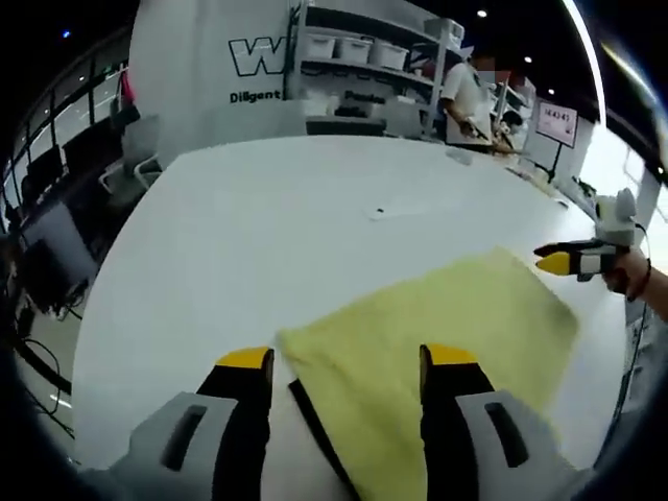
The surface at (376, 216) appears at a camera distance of 13.7 in.
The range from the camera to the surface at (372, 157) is 24.1 in.
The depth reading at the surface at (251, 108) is 28.4 in.
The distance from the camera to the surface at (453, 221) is 14.5 in.
